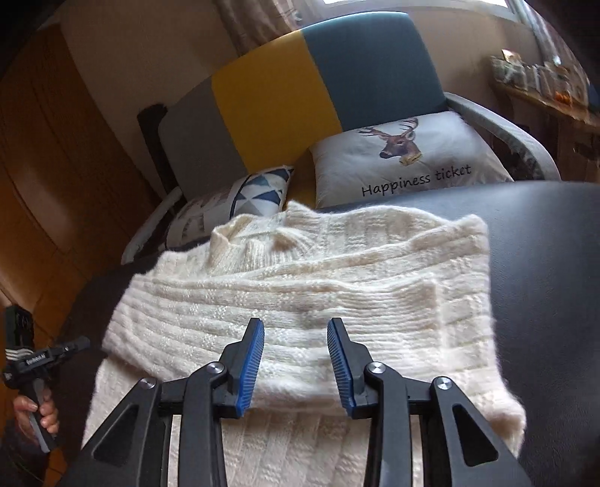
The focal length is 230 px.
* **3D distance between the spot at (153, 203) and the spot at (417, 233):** 162.6 centimetres
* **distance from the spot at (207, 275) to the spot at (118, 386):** 18.7 centimetres
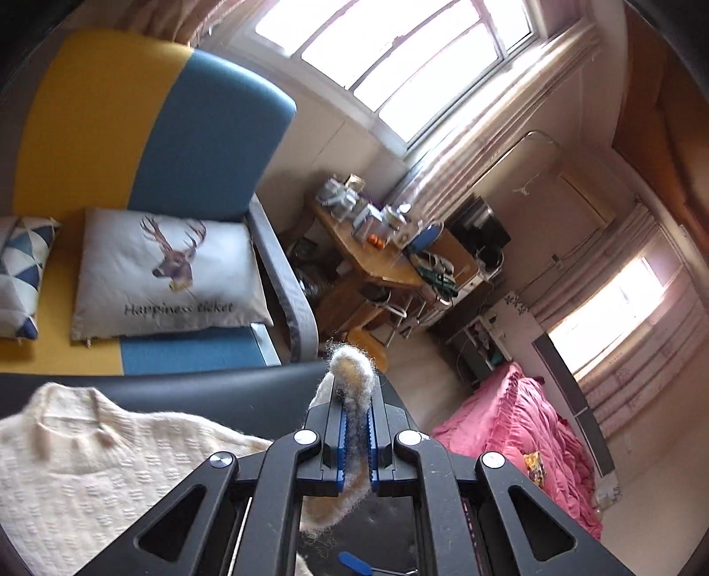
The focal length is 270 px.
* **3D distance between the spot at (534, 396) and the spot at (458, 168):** 166.4 centimetres
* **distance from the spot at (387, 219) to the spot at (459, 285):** 100.4 centimetres
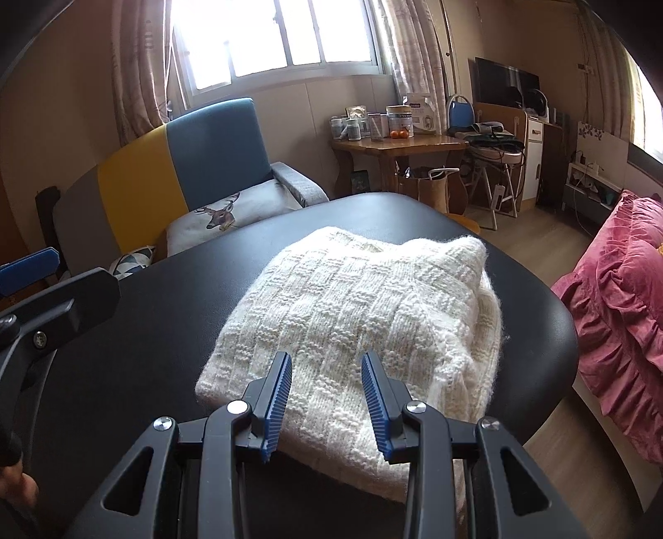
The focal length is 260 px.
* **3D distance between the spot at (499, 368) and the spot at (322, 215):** 41.0 centimetres
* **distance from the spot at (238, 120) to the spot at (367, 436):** 109.0 centimetres
